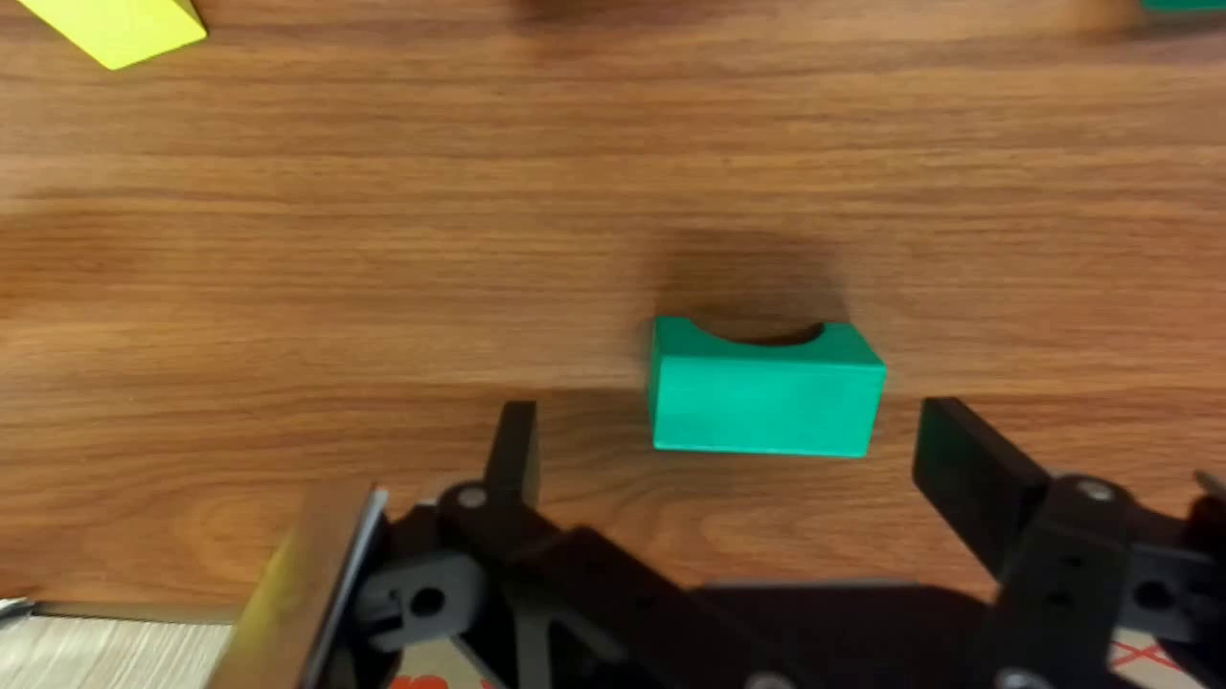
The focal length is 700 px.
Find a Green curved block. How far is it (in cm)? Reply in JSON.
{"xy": [747, 398], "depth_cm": 18.5}
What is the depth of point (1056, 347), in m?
0.211
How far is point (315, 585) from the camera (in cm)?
9.2
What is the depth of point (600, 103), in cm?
18.4
